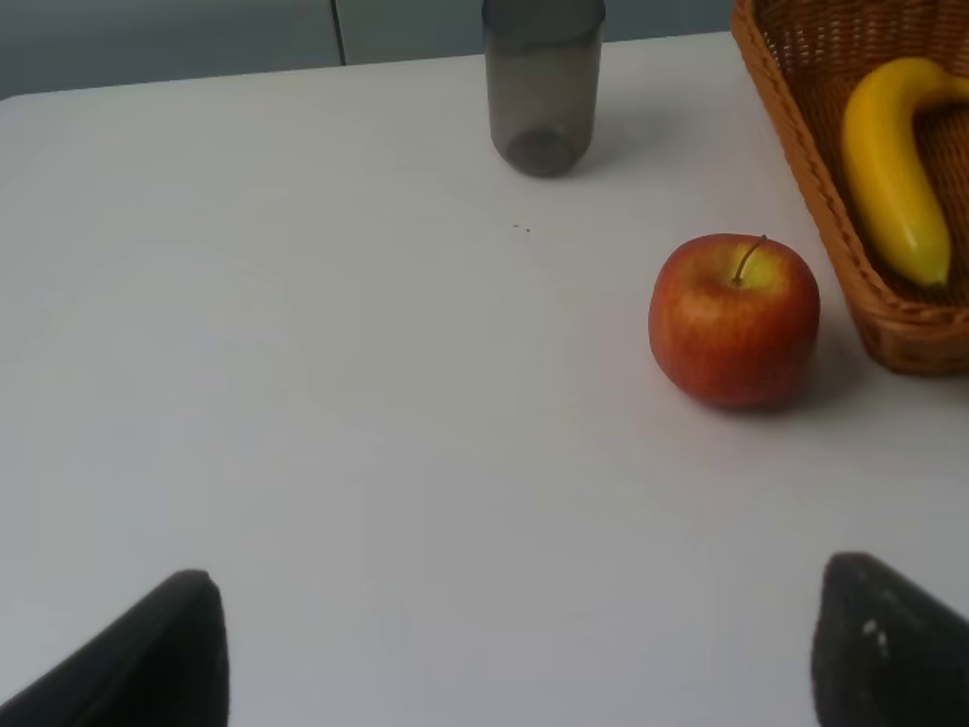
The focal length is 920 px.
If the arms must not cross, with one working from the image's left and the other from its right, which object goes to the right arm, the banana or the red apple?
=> the banana
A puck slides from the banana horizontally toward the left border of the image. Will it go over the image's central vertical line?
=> yes
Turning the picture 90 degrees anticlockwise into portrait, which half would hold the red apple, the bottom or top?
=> top
